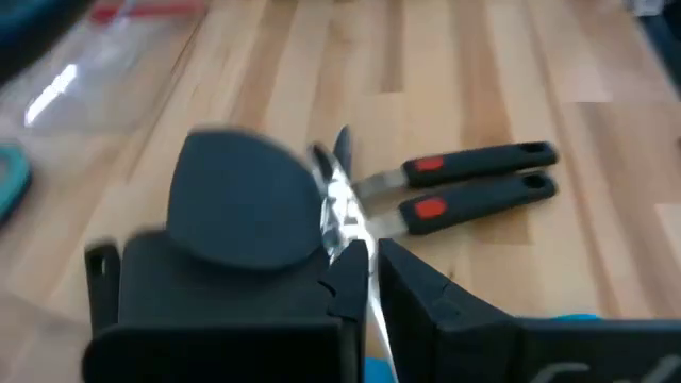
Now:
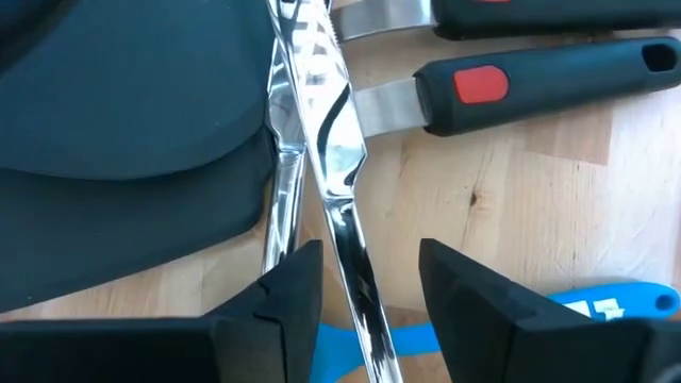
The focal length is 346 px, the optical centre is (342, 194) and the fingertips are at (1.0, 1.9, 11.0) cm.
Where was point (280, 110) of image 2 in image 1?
[331, 242]
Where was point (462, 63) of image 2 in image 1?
[421, 198]
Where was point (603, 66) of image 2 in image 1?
[502, 189]
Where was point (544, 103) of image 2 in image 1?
[472, 213]
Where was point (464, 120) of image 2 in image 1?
[426, 226]
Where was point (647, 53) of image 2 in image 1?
[526, 180]
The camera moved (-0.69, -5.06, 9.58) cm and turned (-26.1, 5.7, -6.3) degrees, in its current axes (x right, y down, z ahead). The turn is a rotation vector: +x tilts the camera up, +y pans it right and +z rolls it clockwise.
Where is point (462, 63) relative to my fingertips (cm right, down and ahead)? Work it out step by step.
Match in image 1: (421, 198)
Lens distortion: small
With the camera's turn undone = (421, 198) rotated by (26.1, -5.7, 6.3) degrees = (399, 39)
Shift in x = 399 - 462 = -63 px
Pixels from centre = 399 - 342 = 57 px
Depth = (focal length × move right - pixels from centre × move ahead) / shift = (346 × (-0.69) - 57 × 9.58) / (-63) = (-238.74 - 546.06) / (-63) = -784.8 / (-63) = 12.5 cm
Right of the camera = (x - centre x) × depth / focal length = (462 - 342) × 12.5 / 346 = 4.3 cm
Down from the camera = (y - centre y) × depth / focal length = (63 - 194) × 12.5 / 346 = -4.7 cm
From the fingertips = (right, down, depth) - fingertips = (4.3, -4.7, 12.5) - (1.0, 1.9, 11.0) = (3.3, -6.6, 1.5) cm
Would the fingertips close on that exact spot? no
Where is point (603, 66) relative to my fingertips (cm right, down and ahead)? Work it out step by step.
Match in image 1: (502, 189)
Lens distortion: small
With the camera's turn undone = (502, 189) rotated by (26.1, -5.7, 6.3) degrees = (484, 41)
Shift in x = 484 - 603 = -119 px
Pixels from centre = 484 - 342 = 142 px
Depth = (focal length × move right - pixels from centre × move ahead) / shift = (346 × (-0.69) - 142 × 9.58) / (-119) = (-238.74 - 1360.36) / (-119) = -1599.1 / (-119) = 13.4 cm
Right of the camera ≈ 10.3 cm
Down from the camera ≈ -5.1 cm
From the fingertips = (right, down, depth) - fingertips = (10.3, -5.1, 13.4) - (1.0, 1.9, 11.0) = (9.3, -7.0, 2.4) cm
Would the fingertips close on that exact spot? no
